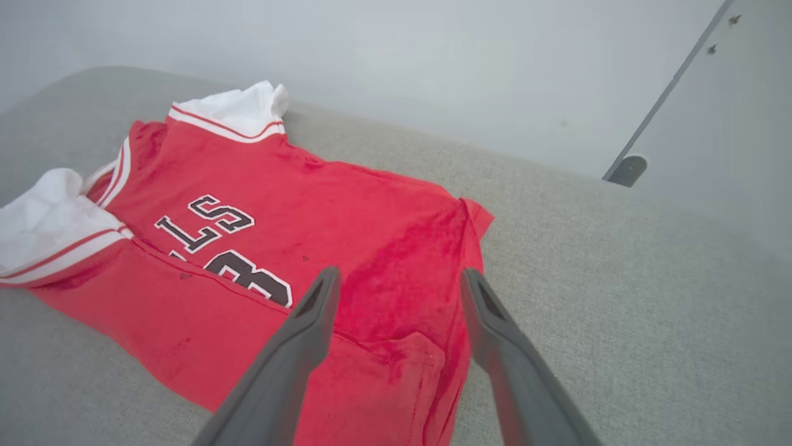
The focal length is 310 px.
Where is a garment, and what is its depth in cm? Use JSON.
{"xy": [245, 212], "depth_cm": 28.0}
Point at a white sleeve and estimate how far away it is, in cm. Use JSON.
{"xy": [59, 228], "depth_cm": 23.2}
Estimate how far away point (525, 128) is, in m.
0.52
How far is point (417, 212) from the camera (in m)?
0.25
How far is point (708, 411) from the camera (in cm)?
20.2
